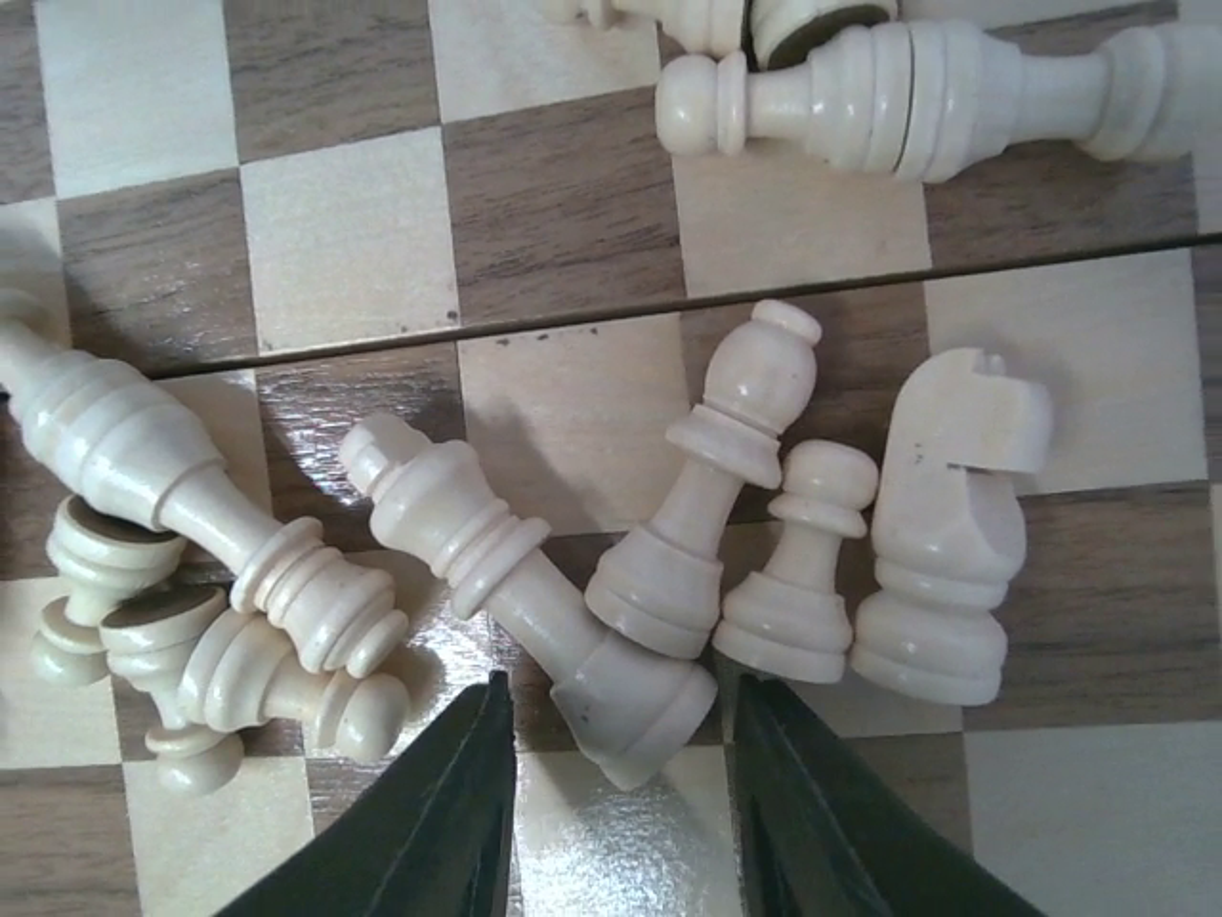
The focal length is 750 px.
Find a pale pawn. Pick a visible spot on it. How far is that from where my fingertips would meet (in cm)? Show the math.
Where the fingertips would meet: at (625, 721), depth ≈ 9.6 cm
Pale pawn: at (783, 625), depth ≈ 8.5 cm
Forward = object depth − fingertip depth = 8.5 − 9.6 = -1.1 cm
Right of the fingertips ≈ 1.8 cm
Down from the fingertips ≈ -1.5 cm
Distance = √(forward² + right² + down²) = √((-1.1)² + 1.8² + (-1.5)²) = 2.6 cm
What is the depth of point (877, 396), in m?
0.094
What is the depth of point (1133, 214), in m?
0.089
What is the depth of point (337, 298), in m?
0.105
